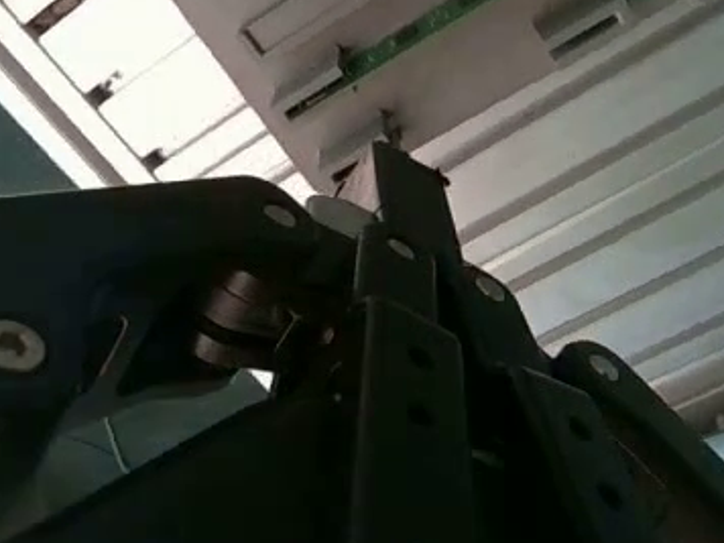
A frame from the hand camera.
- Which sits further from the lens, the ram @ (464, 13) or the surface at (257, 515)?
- the ram @ (464, 13)
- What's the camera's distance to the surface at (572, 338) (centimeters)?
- approximately 43.8 centimeters
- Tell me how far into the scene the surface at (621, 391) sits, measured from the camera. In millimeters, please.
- approximately 122 millimeters
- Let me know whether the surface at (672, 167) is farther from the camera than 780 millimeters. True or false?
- false
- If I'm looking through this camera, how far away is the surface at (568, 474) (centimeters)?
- approximately 8.8 centimeters
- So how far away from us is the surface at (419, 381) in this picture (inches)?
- approximately 3.6 inches
